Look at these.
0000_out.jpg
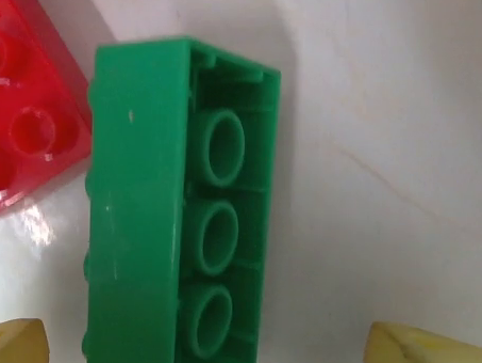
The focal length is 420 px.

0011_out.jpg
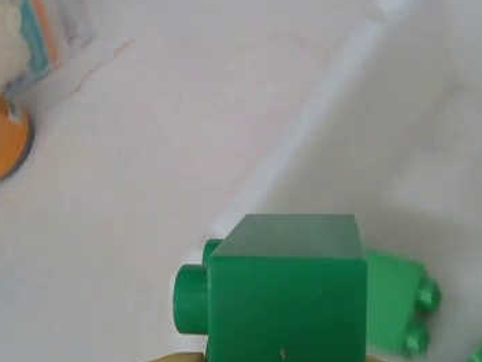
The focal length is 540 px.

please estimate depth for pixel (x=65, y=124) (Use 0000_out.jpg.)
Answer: Approximately 74 mm
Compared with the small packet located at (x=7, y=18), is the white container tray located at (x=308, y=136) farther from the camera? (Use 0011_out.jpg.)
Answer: No
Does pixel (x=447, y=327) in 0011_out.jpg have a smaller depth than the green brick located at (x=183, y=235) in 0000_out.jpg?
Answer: No
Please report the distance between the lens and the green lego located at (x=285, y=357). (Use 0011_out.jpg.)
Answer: Approximately 67 mm
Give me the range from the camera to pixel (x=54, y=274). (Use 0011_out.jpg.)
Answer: Approximately 284 mm
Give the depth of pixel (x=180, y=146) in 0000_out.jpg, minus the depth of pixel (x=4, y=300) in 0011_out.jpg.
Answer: -230 mm
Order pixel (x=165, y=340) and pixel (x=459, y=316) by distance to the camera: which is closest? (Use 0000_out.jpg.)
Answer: Pixel (x=165, y=340)
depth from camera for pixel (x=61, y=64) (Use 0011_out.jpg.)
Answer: Approximately 341 mm
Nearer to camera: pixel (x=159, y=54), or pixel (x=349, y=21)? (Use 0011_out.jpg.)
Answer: Pixel (x=349, y=21)
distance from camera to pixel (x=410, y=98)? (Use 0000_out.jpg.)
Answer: Approximately 94 mm
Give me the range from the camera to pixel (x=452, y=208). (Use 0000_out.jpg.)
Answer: Approximately 97 mm
